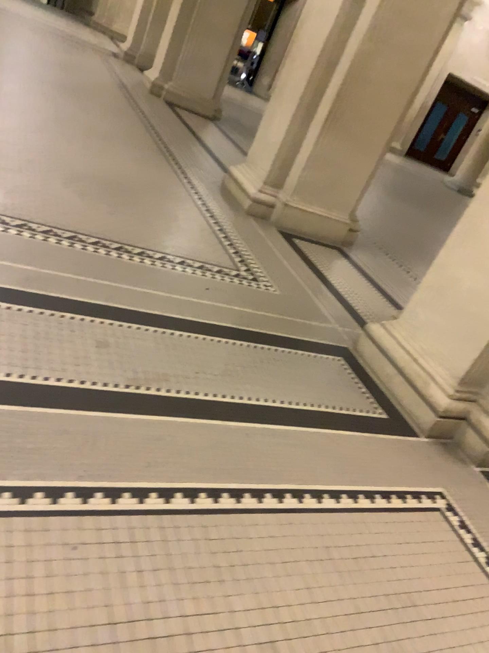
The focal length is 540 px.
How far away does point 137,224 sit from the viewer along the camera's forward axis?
3.43 m

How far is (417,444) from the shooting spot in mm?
2496

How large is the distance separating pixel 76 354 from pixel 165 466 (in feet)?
1.94

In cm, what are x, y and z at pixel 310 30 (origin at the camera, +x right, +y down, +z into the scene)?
(52, -225, 423)

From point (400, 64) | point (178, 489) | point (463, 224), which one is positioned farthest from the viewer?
point (400, 64)

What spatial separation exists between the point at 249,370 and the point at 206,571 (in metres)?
1.11

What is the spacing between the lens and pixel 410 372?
8.99ft

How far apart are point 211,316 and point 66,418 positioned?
115 cm

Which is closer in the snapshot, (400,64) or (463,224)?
(463,224)

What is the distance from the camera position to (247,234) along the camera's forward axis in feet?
13.6

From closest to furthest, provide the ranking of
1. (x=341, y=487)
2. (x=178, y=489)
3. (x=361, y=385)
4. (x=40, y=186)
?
(x=178, y=489)
(x=341, y=487)
(x=361, y=385)
(x=40, y=186)

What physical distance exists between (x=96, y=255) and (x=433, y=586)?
6.94 feet

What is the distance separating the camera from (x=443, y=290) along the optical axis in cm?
269

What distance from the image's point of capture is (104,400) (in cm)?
189

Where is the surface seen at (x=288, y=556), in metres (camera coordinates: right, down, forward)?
(0.13, 0.71, 1.62)

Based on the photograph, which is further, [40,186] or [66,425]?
[40,186]

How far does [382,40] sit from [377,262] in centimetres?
183

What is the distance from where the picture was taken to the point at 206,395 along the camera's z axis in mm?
2168

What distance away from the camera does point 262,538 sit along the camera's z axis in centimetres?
165

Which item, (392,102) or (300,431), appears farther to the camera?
(392,102)

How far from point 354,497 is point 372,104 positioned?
11.2ft

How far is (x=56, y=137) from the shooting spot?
14.0 ft

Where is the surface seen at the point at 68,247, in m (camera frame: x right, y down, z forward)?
(-0.89, -0.37, 2.77)
